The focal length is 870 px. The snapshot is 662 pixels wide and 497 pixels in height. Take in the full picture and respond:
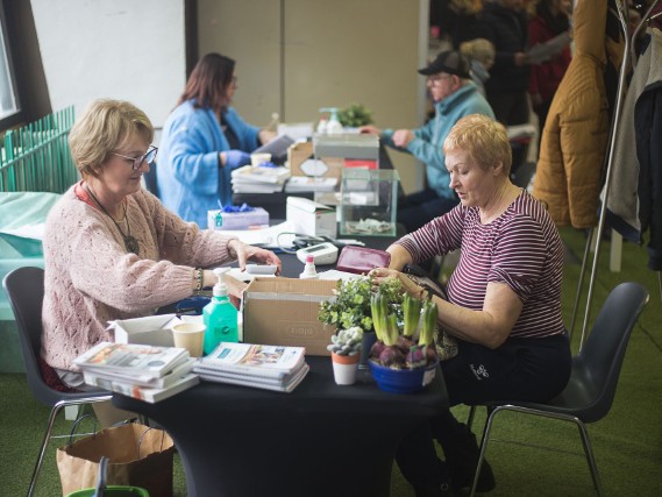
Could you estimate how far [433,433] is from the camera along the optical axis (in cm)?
288

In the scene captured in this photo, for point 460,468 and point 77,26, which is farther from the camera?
point 77,26

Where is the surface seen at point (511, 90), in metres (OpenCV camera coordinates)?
(1.43, -1.26, 6.92)

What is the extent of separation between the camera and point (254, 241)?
335 centimetres

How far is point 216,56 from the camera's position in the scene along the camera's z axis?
4920 mm

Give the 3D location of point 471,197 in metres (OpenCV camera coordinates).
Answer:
(0.43, -0.16, 2.67)

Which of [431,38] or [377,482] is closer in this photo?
[377,482]

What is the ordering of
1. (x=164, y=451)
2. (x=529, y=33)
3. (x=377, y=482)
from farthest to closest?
(x=529, y=33), (x=164, y=451), (x=377, y=482)

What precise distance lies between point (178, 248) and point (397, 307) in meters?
1.09

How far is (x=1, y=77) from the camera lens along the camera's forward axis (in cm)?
535

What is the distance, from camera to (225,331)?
7.27 ft

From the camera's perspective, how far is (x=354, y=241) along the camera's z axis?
3357mm

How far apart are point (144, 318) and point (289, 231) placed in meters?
1.29

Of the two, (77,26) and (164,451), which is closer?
(164,451)

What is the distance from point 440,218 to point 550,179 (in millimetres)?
1116

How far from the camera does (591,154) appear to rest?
3.82m

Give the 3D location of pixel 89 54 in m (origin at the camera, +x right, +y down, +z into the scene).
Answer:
(-1.62, -1.30, 5.77)

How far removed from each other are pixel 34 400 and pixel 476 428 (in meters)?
1.85

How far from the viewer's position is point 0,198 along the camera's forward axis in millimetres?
3822

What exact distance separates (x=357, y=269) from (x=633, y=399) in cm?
161

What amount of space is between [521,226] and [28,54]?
4.15m

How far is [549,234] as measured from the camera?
257cm

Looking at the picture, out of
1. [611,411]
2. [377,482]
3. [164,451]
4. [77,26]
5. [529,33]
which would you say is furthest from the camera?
[529,33]
